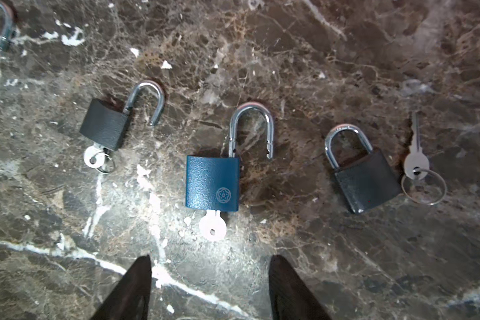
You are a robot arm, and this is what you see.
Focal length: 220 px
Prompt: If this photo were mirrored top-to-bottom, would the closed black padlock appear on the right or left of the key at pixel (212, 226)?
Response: Right.

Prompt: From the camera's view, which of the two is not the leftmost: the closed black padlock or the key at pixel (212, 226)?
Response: The closed black padlock.

